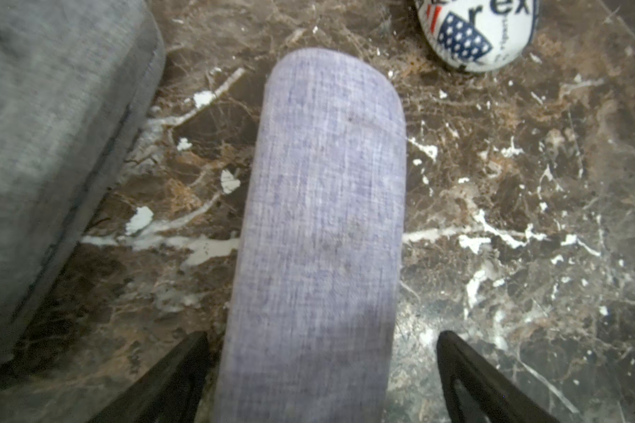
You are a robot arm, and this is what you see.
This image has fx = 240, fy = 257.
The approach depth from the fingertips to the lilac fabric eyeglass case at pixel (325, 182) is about 1.5 centimetres.
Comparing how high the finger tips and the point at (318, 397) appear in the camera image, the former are higher.
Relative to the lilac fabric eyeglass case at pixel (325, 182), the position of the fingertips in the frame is lower.
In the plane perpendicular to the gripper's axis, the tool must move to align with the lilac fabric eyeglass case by 0.2 centimetres to the right and 5.9 centimetres up.
